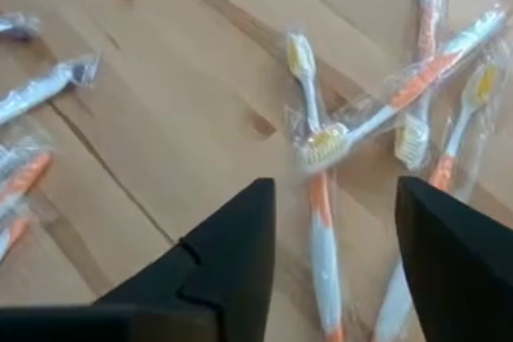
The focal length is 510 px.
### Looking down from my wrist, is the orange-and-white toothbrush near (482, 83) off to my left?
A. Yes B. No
B.

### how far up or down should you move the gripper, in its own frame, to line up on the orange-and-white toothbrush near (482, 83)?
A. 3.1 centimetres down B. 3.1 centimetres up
A.

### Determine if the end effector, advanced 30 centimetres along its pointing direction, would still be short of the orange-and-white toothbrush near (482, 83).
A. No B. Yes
A.

